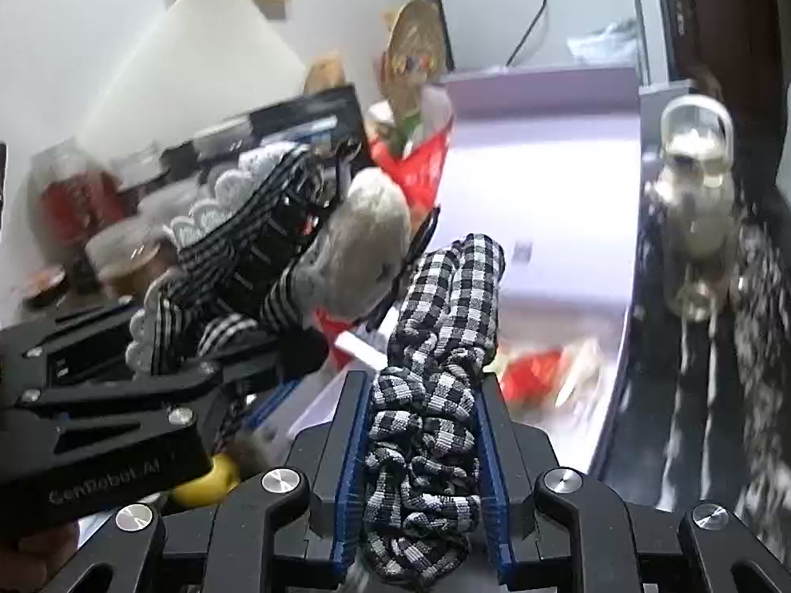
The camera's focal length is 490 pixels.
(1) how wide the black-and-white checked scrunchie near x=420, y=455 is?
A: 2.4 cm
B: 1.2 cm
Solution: A
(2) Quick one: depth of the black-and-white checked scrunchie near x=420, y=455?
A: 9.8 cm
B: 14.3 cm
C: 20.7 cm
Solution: A
